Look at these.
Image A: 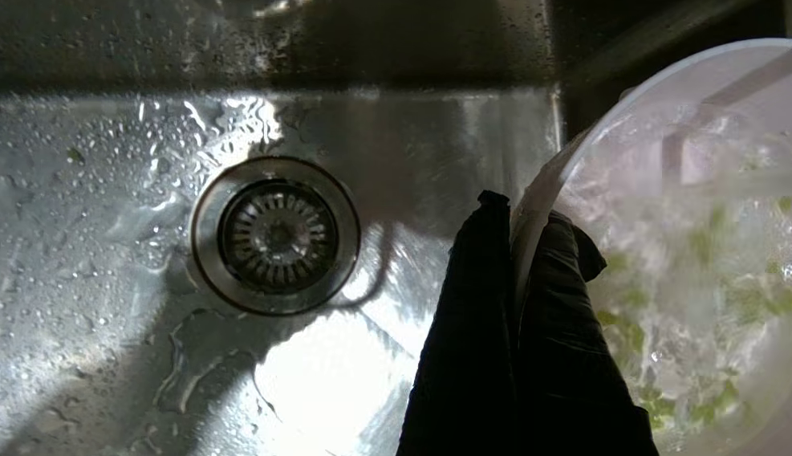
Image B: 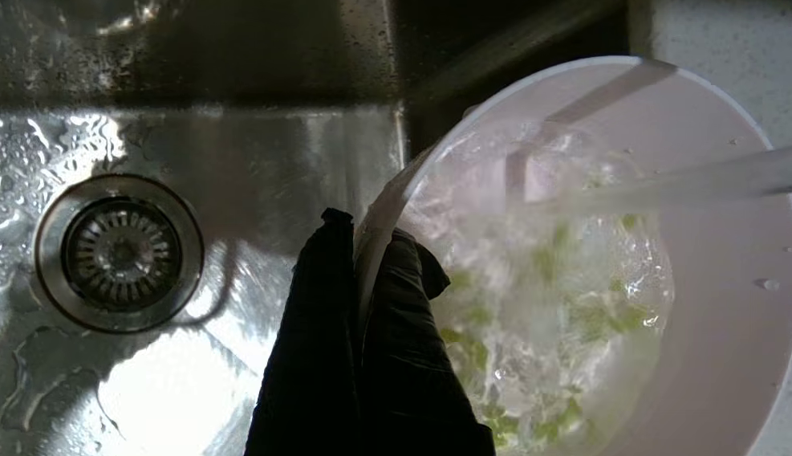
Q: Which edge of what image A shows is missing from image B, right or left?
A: left
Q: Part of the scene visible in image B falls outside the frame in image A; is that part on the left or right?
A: right
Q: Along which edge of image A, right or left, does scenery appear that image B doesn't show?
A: left
